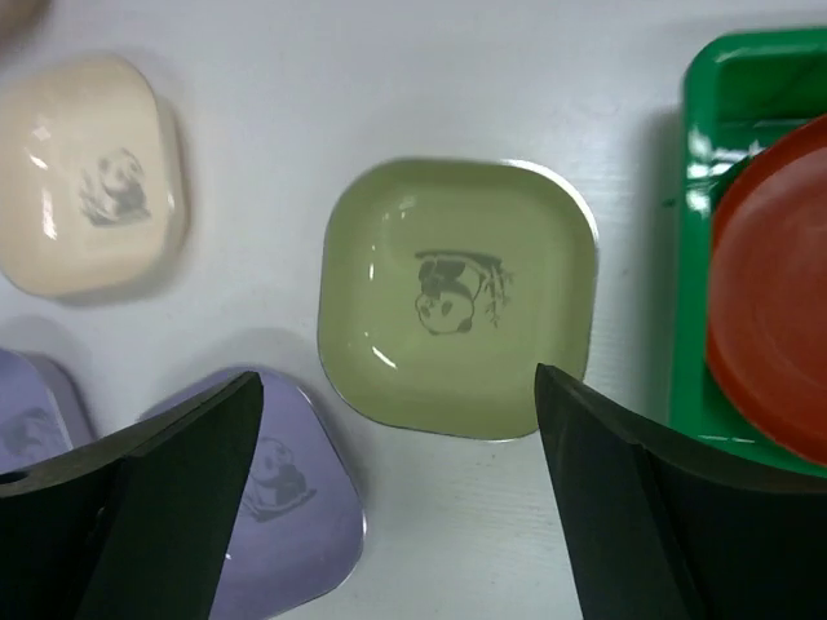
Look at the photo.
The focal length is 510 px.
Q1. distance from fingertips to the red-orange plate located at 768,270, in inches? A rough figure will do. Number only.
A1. 8

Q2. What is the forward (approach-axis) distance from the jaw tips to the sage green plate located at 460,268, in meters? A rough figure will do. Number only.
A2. 0.13

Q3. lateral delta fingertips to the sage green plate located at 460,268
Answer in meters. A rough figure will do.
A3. right: 0.03

